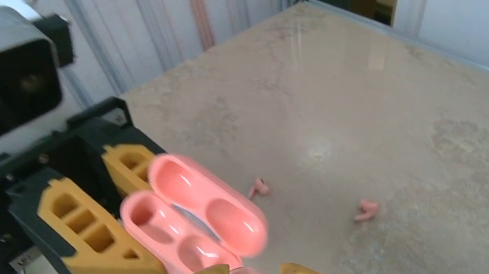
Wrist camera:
> Any idea how wide the pink charging case is? Roughly is fine. Reply in plain English.
55mm, roughly.
> distance camera the pink earbud at (260, 188)
Roughly is fine. Reply in plain English.
Estimated at 437mm.
> How far from the pink earbud at (260, 188) is the pink charging case at (194, 221)? Roughly is fine. Reply in plain English.
roughly 293mm
